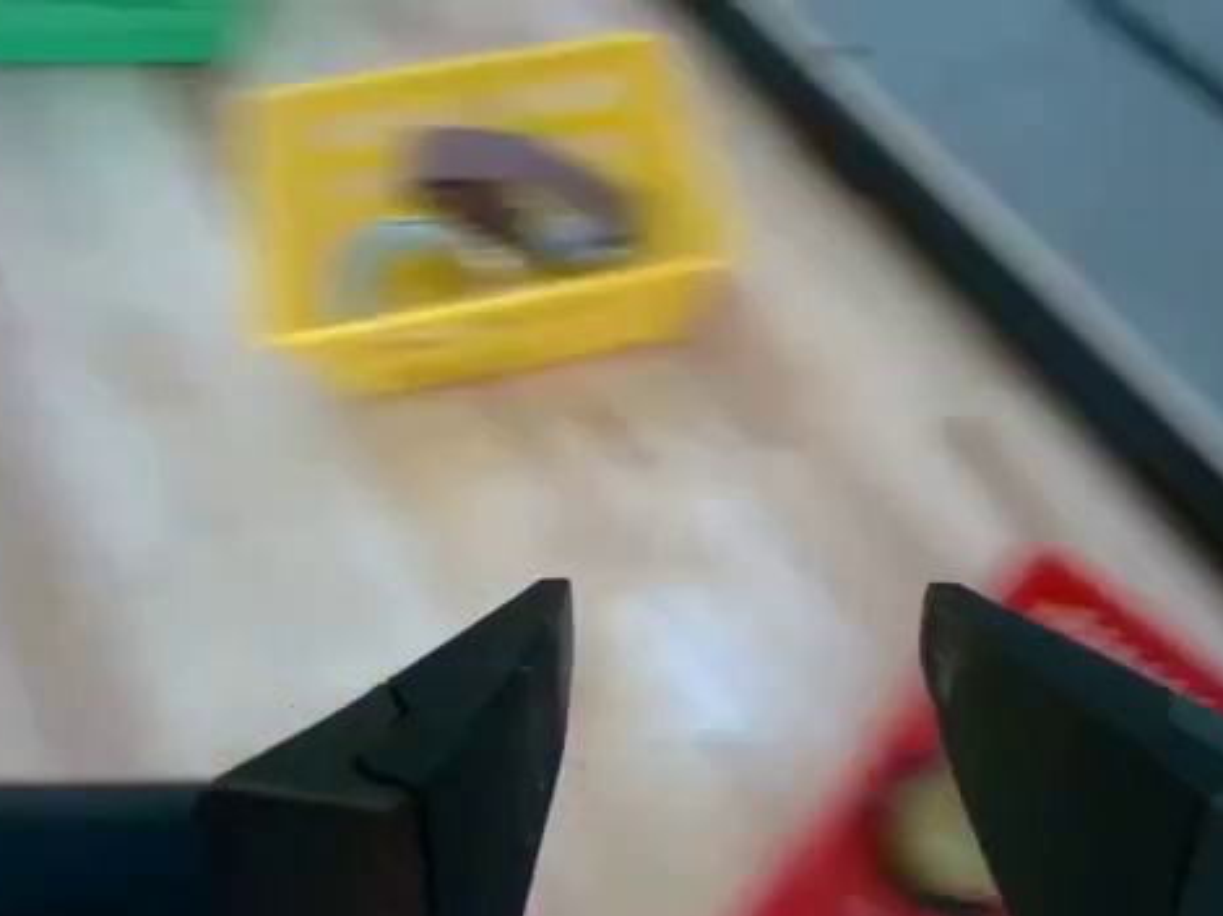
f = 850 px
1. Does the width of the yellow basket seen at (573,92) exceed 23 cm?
no
